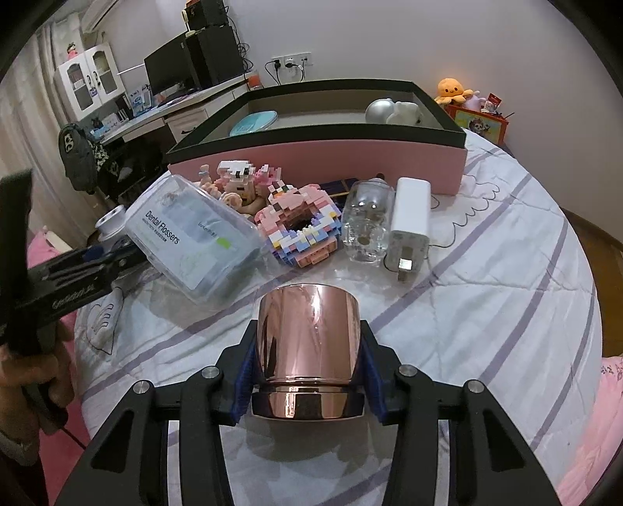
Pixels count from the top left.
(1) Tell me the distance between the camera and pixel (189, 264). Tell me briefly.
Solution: The image puts pixel (189, 264) at a depth of 0.13 meters.
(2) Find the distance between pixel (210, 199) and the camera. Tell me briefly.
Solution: Pixel (210, 199) lies at roughly 0.15 meters from the camera.
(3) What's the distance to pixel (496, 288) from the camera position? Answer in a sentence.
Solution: From the viewpoint of this photo, pixel (496, 288) is 0.12 meters away.
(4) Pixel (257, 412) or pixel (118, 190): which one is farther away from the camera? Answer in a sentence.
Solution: Comparing how far pixel (257, 412) and pixel (118, 190) are from the camera, the farther is pixel (118, 190).
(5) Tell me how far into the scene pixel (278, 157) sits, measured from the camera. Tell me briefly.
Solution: From the lens, pixel (278, 157) is about 0.19 meters away.
